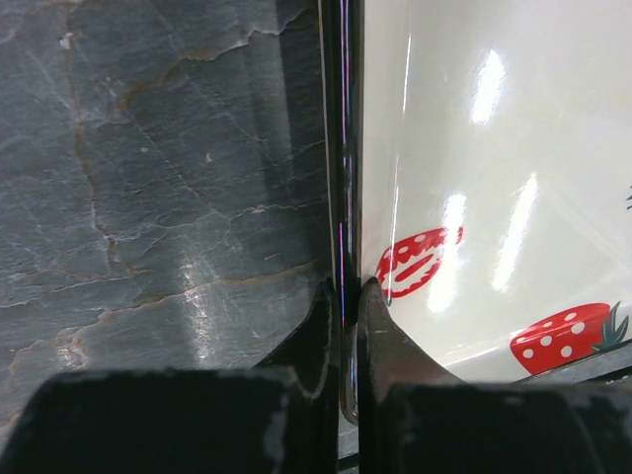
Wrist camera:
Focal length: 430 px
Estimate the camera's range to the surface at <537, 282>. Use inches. 7.5 in
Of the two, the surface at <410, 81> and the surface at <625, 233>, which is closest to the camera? The surface at <410, 81>
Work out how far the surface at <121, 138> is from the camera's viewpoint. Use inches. 4.1 in
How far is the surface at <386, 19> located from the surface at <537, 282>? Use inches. 5.8 in
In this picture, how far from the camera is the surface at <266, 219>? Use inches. 5.1 in
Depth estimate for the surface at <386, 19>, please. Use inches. 3.9 in
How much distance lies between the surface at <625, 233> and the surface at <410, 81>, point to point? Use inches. 5.7 in
